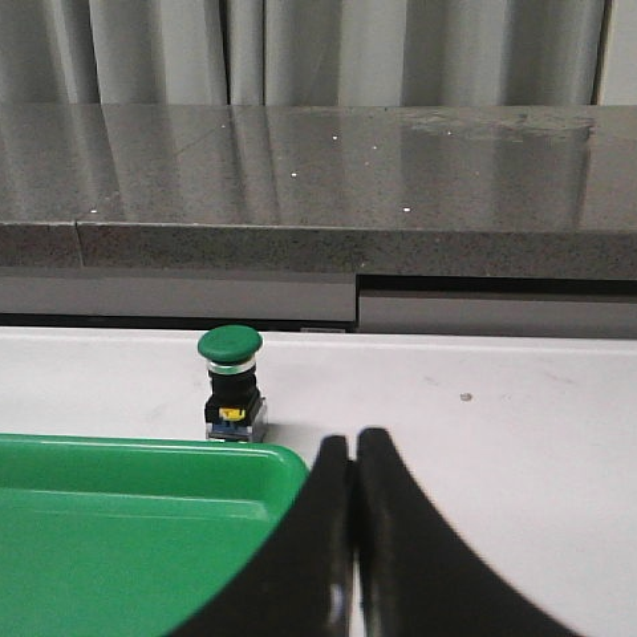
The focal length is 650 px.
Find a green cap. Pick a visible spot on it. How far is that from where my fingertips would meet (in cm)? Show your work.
Where the fingertips would meet: at (365, 482), depth ≈ 11.7 cm
Green cap: at (230, 344), depth ≈ 38.7 cm
Ahead = object depth − fingertip depth = 38.7 − 11.7 = 27.0 cm
Right of the fingertips ≈ -7.3 cm
Down from the fingertips ≈ -0.7 cm
Distance = √(ahead² + right² + down²) = √(27.0² + (-7.3)² + (-0.7)²) = 28.0 cm
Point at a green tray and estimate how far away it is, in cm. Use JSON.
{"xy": [63, 536], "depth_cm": 35.2}
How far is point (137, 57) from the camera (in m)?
0.98
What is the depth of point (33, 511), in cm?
36.9
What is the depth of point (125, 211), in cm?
55.3
